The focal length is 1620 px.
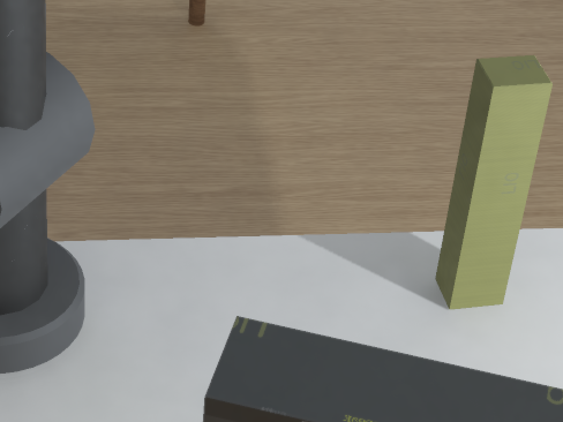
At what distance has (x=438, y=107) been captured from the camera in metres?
2.641

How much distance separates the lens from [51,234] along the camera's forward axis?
2.314 metres

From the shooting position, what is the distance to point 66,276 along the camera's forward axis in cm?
117.4

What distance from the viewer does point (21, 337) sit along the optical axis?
3.683 ft

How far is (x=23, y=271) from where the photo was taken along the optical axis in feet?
3.679

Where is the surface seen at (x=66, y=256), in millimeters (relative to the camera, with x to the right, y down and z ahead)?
(-158, 33, 1190)

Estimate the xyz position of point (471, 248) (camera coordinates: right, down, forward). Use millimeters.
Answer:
(140, 28, 1194)

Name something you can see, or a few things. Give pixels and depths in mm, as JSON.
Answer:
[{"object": "box", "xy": [492, 179], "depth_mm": 1156}]

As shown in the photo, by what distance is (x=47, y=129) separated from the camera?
106.3cm

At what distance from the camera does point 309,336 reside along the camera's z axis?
76.9 centimetres

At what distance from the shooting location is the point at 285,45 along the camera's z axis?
2.748 m
